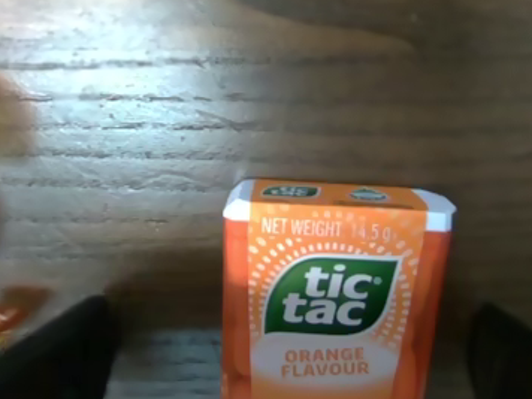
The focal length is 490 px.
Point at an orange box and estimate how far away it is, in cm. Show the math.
Position in the image: (336, 247)
Endpoints: (224, 299), (438, 303)
Size in pixels = sqrt((438 - 224)**2 + (303 - 299)**2) = 214 px
Physical size ~ 3.5 cm
Depth = focal length * physical size / size in pixels = 490 * 3.5 / 214 = 8.0 cm
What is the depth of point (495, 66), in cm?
8.8
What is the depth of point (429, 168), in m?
0.092
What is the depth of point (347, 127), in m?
0.090
